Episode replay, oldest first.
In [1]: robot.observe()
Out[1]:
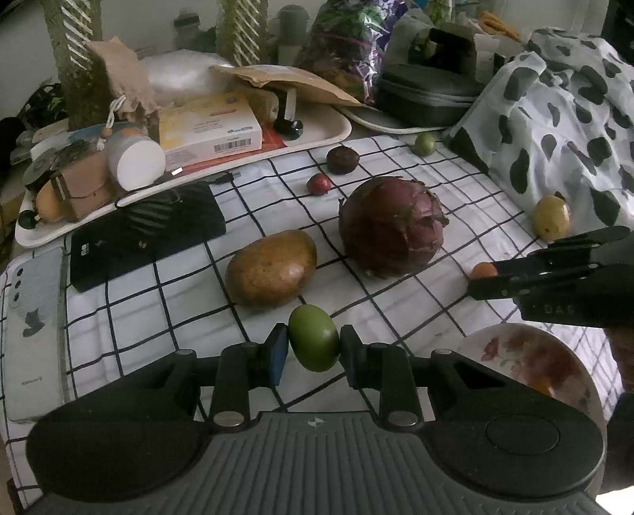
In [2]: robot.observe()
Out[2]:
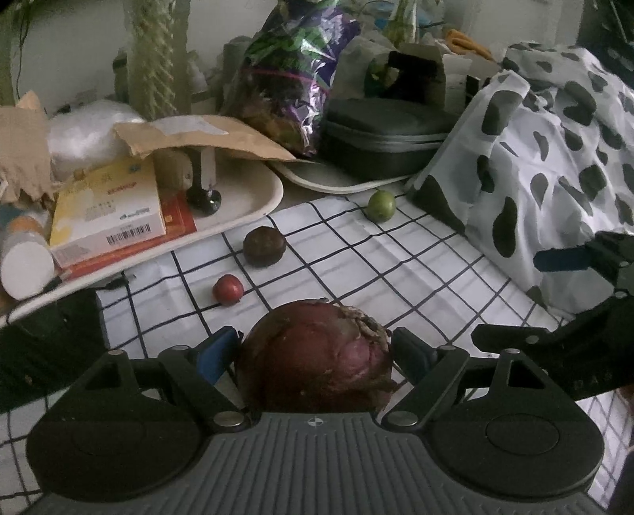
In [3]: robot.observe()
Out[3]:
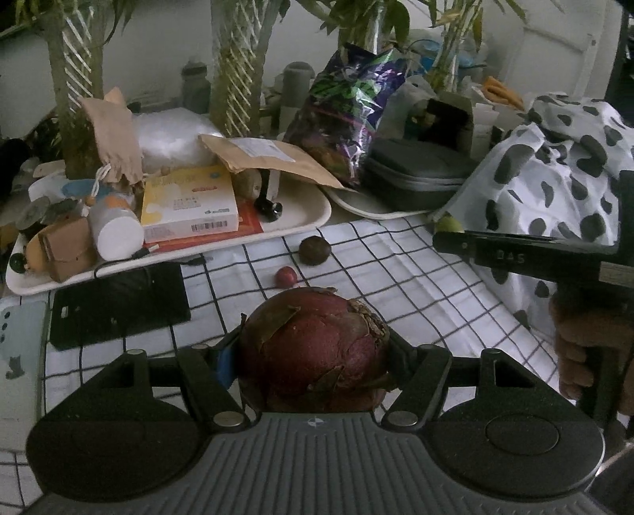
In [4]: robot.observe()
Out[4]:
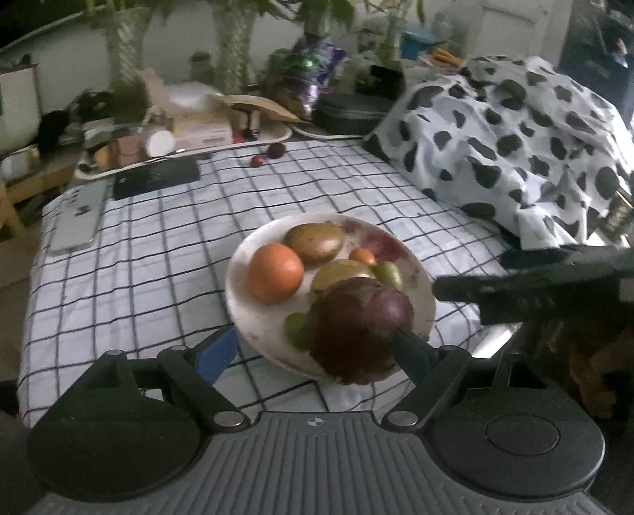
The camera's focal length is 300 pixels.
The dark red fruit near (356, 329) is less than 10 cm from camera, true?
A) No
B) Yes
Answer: A
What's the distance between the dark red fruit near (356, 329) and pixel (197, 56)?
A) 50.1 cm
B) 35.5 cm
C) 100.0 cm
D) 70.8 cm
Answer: C
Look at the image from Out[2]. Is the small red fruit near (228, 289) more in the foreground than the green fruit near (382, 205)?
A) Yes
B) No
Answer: A
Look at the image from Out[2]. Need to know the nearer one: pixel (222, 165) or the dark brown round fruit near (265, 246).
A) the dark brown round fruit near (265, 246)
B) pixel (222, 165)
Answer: A
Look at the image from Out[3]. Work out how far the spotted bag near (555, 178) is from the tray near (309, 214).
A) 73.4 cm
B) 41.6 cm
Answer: B
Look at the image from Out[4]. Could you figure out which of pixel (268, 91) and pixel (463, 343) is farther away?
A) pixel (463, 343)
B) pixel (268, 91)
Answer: B
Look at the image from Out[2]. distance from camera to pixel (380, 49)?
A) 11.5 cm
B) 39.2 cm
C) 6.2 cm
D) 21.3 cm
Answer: B
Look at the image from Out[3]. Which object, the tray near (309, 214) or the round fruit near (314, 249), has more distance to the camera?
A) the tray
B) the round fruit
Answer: A
